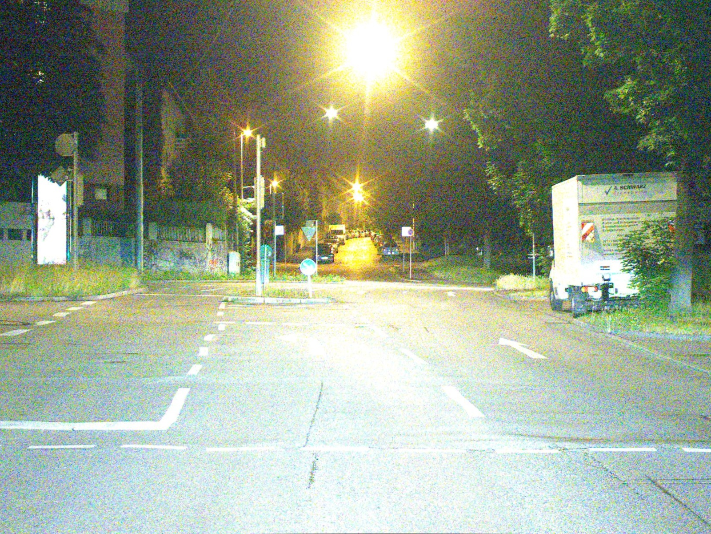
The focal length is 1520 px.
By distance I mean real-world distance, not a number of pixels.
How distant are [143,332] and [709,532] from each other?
1809 cm

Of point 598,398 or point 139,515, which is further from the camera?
point 598,398

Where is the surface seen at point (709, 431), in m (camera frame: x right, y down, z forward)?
(3.08, 1.42, 13.24)

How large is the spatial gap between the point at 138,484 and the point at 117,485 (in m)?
0.17

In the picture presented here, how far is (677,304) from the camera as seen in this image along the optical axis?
2911cm

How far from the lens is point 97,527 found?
831cm

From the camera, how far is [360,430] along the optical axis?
12.8 meters

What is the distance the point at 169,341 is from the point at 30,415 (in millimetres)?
10060

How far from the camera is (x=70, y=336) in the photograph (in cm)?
2435

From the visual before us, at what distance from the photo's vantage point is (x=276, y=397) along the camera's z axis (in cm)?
1546

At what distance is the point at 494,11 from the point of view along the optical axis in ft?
147

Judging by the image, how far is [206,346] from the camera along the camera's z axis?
2246cm

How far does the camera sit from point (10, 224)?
208 ft

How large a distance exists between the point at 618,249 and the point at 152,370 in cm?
1525

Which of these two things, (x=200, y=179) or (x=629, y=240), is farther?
(x=200, y=179)

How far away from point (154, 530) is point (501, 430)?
4993 millimetres

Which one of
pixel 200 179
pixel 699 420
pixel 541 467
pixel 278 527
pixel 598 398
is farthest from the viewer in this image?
pixel 200 179

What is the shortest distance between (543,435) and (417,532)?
437 cm

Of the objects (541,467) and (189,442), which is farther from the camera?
(189,442)

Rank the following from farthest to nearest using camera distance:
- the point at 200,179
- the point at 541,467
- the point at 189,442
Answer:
1. the point at 200,179
2. the point at 189,442
3. the point at 541,467

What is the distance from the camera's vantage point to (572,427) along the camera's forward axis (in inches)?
522

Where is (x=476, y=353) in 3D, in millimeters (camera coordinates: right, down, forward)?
(1752, 1247, 21981)

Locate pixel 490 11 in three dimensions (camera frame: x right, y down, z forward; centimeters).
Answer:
(399, -749, 4491)
